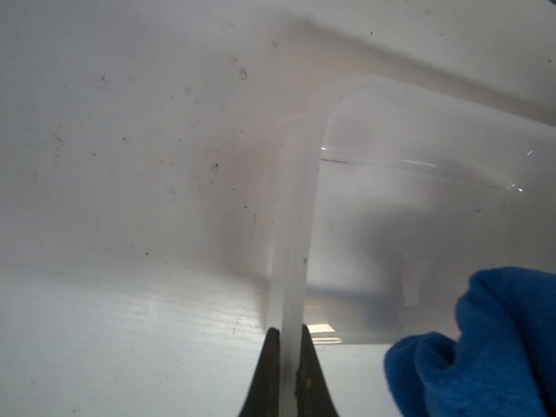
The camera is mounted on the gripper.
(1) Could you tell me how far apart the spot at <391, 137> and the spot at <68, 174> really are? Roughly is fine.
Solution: 18 centimeters
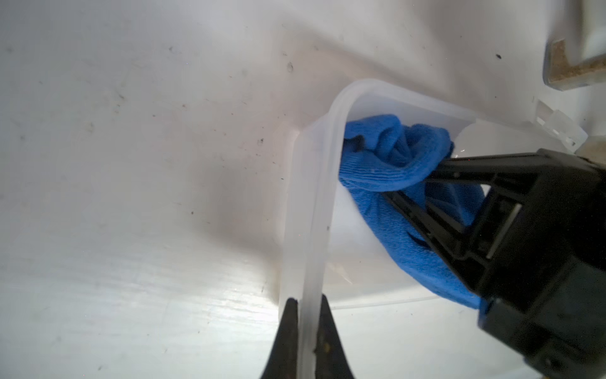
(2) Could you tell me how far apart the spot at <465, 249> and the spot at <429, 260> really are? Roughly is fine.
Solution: 3 centimeters
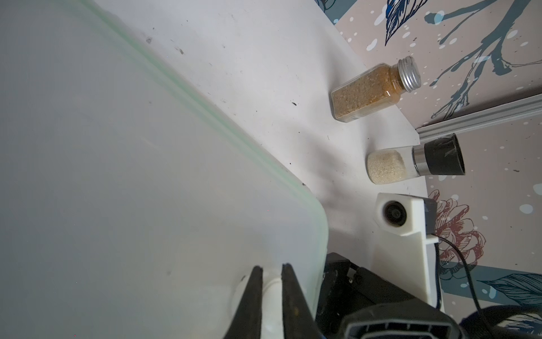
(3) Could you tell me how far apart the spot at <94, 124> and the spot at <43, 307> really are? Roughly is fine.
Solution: 10 centimeters
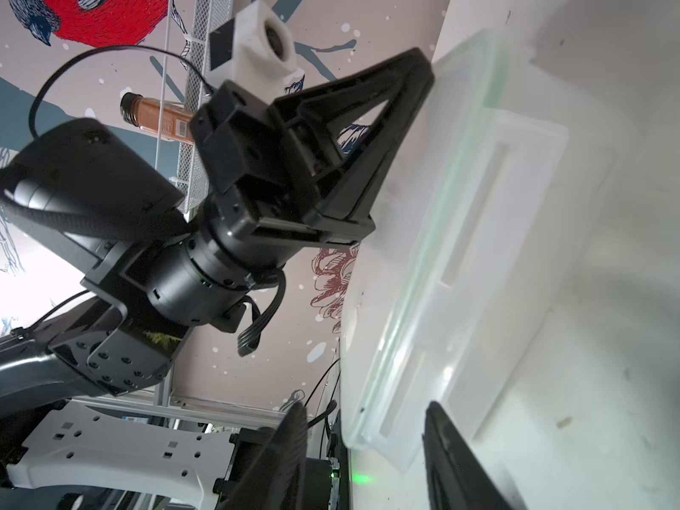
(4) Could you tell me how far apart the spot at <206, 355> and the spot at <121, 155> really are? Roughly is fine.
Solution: 67 centimeters
